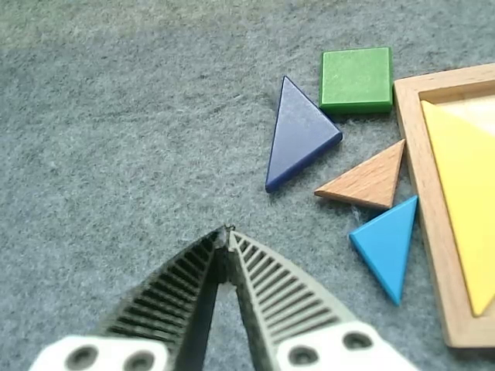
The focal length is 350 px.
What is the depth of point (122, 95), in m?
0.223
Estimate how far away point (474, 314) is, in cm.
13.0
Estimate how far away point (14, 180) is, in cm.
22.3
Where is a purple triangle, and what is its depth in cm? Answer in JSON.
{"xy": [298, 134], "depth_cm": 17.3}
